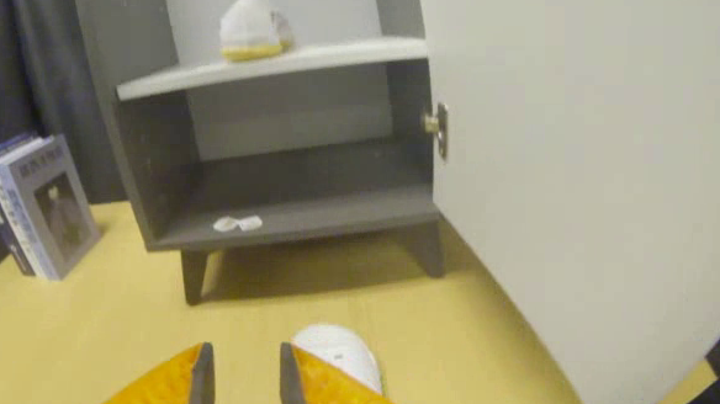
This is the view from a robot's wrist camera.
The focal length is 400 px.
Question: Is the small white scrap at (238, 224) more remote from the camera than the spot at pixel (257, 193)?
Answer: Nope

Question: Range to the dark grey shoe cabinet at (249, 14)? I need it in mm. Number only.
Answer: 338

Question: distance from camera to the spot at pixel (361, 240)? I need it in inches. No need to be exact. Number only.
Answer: 26

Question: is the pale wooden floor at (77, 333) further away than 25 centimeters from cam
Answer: Yep

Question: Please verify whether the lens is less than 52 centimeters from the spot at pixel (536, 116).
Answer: Yep

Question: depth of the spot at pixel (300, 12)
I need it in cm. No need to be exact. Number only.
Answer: 58

